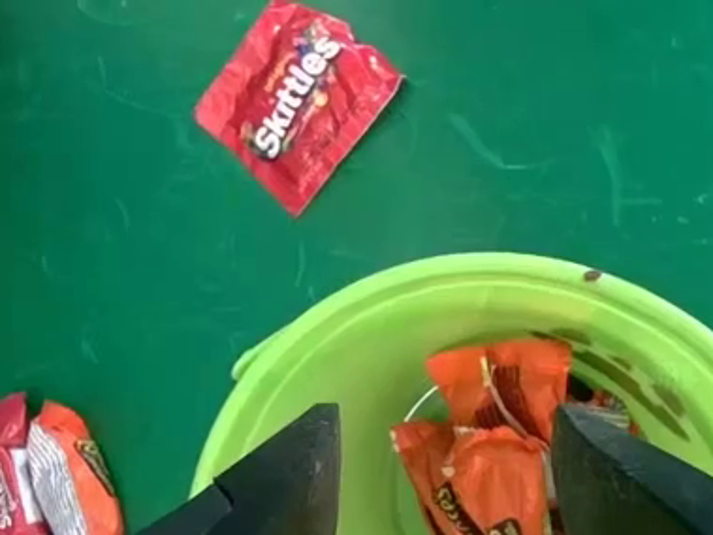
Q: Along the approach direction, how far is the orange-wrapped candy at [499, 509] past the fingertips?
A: About 0.063 meters
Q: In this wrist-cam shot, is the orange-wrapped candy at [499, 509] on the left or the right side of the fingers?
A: Right
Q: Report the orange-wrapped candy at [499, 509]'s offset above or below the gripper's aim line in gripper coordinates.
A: 0.061 meters down
